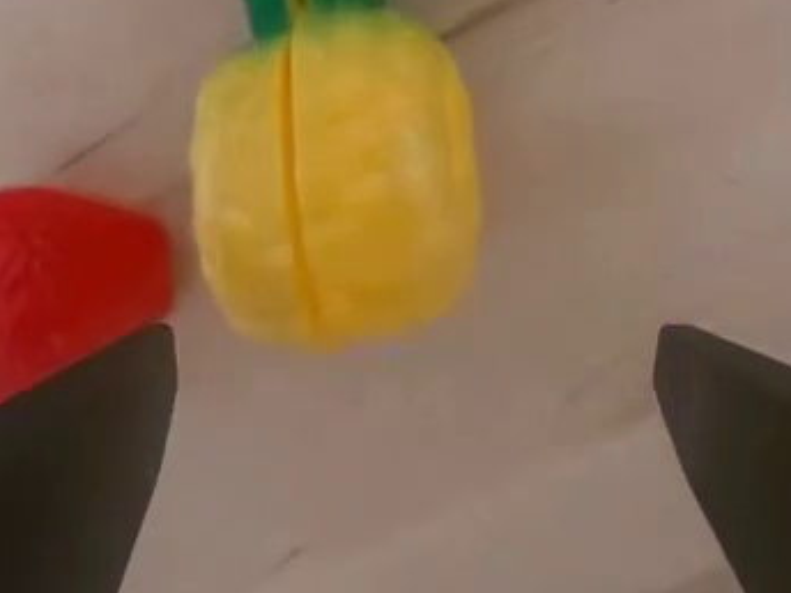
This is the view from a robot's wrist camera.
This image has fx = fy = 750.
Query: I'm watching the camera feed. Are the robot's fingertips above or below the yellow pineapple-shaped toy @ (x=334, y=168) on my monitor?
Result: Below
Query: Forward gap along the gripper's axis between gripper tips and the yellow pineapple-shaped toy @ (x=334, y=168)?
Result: 0.7 cm
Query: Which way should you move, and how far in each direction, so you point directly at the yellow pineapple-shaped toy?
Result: Left: 1.4 cm / up: 2.5 cm
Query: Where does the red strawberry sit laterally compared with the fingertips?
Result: Left: 6.3 cm
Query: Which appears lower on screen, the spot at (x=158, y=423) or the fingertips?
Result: The spot at (x=158, y=423)
